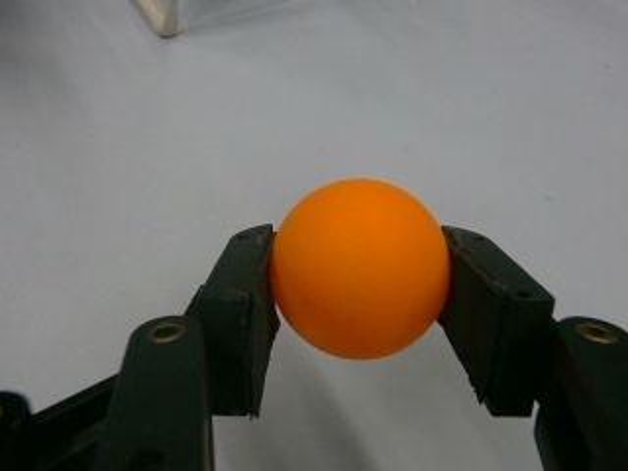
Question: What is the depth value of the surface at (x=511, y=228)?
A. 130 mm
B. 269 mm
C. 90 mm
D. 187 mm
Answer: D. 187 mm

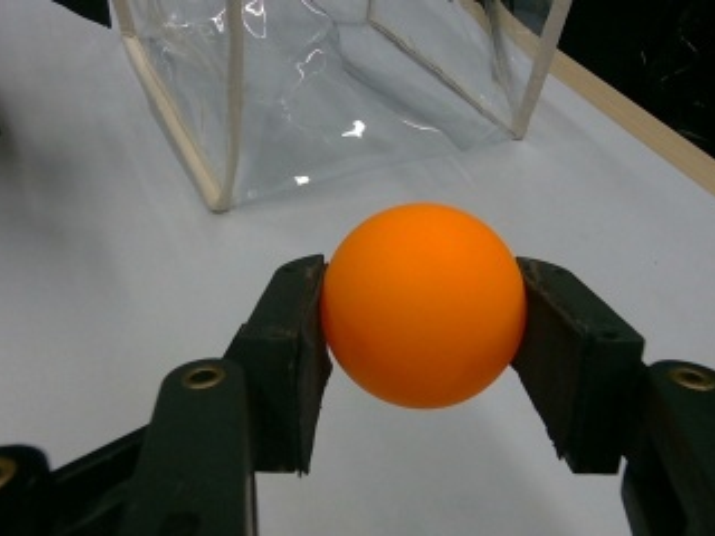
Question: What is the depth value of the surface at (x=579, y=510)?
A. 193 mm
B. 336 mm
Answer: A. 193 mm

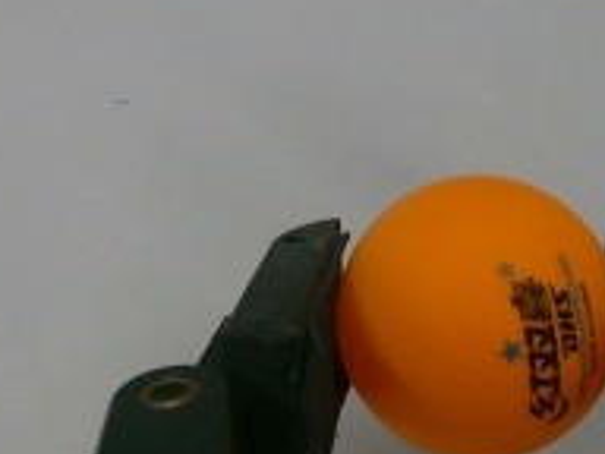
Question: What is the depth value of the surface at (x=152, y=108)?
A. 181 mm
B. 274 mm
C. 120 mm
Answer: A. 181 mm

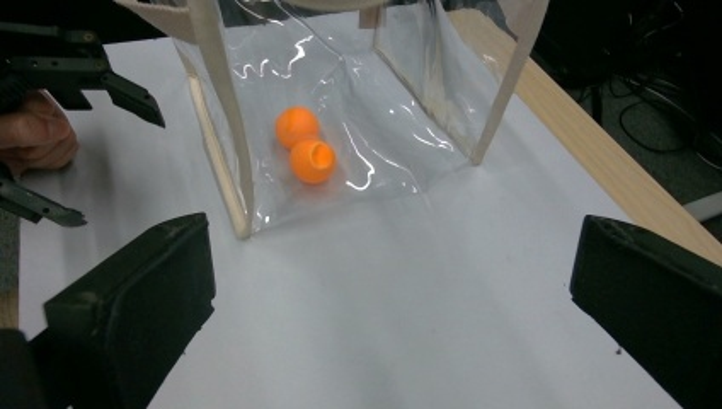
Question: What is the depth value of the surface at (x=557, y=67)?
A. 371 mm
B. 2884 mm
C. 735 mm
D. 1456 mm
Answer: D. 1456 mm

